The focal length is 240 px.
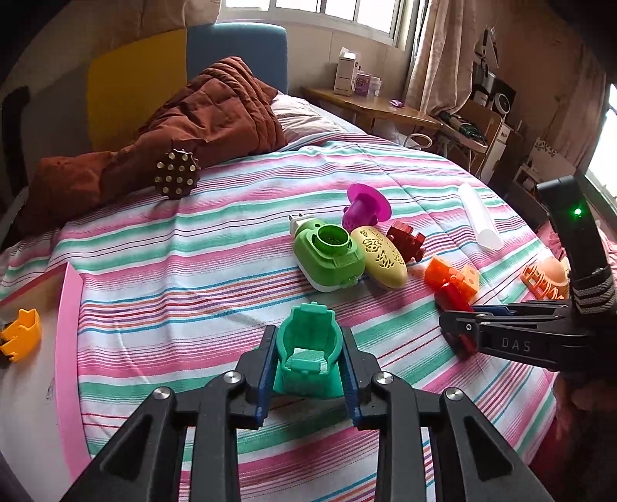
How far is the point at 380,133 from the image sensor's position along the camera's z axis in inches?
33.66

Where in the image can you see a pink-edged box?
(68,348)

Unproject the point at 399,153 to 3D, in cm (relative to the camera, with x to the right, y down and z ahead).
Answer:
(20.4, -25.8, 44.9)

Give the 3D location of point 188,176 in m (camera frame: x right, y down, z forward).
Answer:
(-0.145, -0.115, 0.250)

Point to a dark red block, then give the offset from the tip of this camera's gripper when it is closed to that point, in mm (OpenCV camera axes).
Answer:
(407, 239), offset (101, -65, 91)

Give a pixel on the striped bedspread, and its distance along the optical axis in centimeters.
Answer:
(193, 270), 19.6 centimeters

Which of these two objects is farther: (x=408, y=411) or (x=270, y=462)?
(x=270, y=462)

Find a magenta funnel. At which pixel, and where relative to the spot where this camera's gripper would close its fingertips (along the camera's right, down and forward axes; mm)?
[366, 205], offset (63, -103, 106)

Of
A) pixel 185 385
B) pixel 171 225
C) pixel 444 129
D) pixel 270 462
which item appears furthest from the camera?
pixel 444 129

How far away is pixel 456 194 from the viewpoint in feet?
1.198

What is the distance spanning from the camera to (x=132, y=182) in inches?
9.81

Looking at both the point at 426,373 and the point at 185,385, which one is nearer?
the point at 185,385

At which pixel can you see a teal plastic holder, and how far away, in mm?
[309, 363], 88 mm

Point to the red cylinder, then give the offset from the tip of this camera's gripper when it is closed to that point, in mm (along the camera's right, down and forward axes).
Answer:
(453, 297), offset (133, -10, 54)

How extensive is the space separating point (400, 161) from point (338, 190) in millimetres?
221

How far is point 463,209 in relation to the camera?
33.2 cm

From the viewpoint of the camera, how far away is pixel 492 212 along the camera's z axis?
0.358m

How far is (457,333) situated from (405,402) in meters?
0.130

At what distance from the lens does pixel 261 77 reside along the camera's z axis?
0.633 metres

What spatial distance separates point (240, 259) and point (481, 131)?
80.77 inches

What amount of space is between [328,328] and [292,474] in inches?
3.78

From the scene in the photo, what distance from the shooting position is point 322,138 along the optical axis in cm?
42.1

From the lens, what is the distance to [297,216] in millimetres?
261
